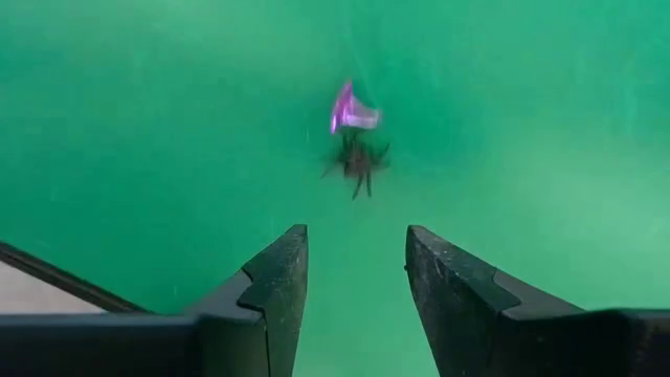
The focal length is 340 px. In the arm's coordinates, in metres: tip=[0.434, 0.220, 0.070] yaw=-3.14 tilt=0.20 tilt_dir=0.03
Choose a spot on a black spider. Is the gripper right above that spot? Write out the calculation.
Black spider: pixel (359, 159)
Spot straight below the gripper: (381, 180)
Gap right in the image ≈ -0.011 m
Gap up in the image ≈ 0.010 m
Image right, in the arm's axes = (cos(yaw), sin(yaw)) = (cos(-3.14), sin(-3.14)) = (-1.000, -0.002)
Image up, in the arm's axes = (-sin(yaw), cos(yaw)) = (0.002, -1.000)
Move = gap right × image right + gap up × image up = -0.011 × (-1.000, -0.002) + 0.010 × (0.002, -1.000) = (0.011, -0.010) m
Goal = tip + move = (0.434, 0.220) + (0.011, -0.010) = (0.445, 0.210) m
Length of the move = √(0.011² + (-0.010)²) = 0.015 m
Lined up (within 0.02 m)? 0.015 < 0.02, so yes
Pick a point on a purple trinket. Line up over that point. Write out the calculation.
Purple trinket: pixel (351, 109)
Spot straight below the gripper: (381, 180)
Gap right in the image ≈ -0.016 m
Gap up in the image ≈ 0.034 m
Image right, in the arm's axes = (cos(yaw), sin(yaw)) = (cos(-3.14), sin(-3.14)) = (-1.000, -0.002)
Image up, in the arm's axes = (-sin(yaw), cos(yaw)) = (0.002, -1.000)
Move = gap right × image right + gap up × image up = -0.016 × (-1.000, -0.002) + 0.034 × (0.002, -1.000) = (0.016, -0.034) m
Goal = tip + move = (0.434, 0.220) + (0.016, -0.034) = (0.450, 0.186) m
Length of the move = √(0.016² + (-0.034)²) = 0.038 m
Already lined up (within 0.02 m)? 0.038 ≥ 0.02, so no
